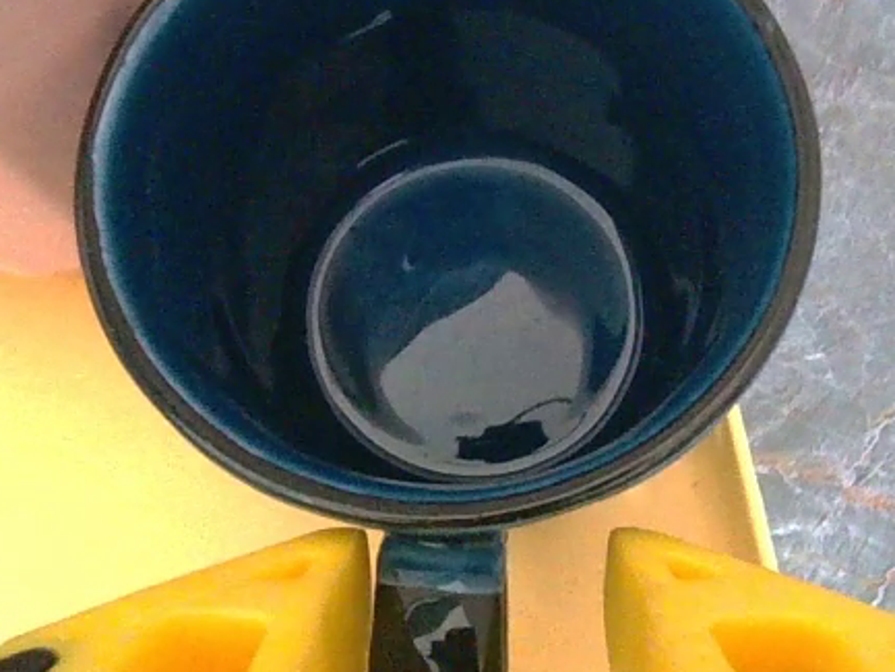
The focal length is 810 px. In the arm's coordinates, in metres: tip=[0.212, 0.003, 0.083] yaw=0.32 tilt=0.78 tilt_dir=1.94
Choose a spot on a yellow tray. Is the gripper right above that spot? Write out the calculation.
Yellow tray: at (7, 486)
Spot straight below the gripper: (493, 568)
Offset right in the picture ≈ -0.105 m
Offset up in the picture ≈ 0.014 m
Picture right, in the arm's axes = (cos(yaw), sin(yaw)) = (cos(0.32), sin(0.32)) = (0.949, 0.315)
Picture up, in the arm's axes = (-sin(yaw), cos(yaw)) = (-0.315, 0.949)
Move = offset right × picture right + offset up × picture up = -0.105 × (0.949, 0.315) + 0.014 × (-0.315, 0.949) = (-0.104, -0.020) m
Target = tip + move = (0.212, 0.003) + (-0.104, -0.020) = (0.108, -0.017) m
Length of the move = √((-0.104)² + (-0.020)²) = 0.106 m
Lined up (within 0.02 m)? 0.106 ≥ 0.02, so no
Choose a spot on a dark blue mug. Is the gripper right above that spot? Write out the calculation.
Dark blue mug: at (451, 176)
Spot straight below the gripper: (493, 568)
Offset right in the picture ≈ -0.011 m
Offset up in the picture ≈ 0.072 m
Picture right, in the arm's axes = (cos(yaw), sin(yaw)) = (cos(0.32), sin(0.32)) = (0.949, 0.315)
Picture up, in the arm's axes = (-sin(yaw), cos(yaw)) = (-0.315, 0.949)
Move = offset right × picture right + offset up × picture up = -0.011 × (0.949, 0.315) + 0.072 × (-0.315, 0.949) = (-0.033, 0.065) m
Target = tip + move = (0.212, 0.003) + (-0.033, 0.065) = (0.179, 0.068) m
Length of the move = √((-0.033)² + 0.065²) = 0.073 m
Lined up (within 0.02 m)? 0.073 ≥ 0.02, so no
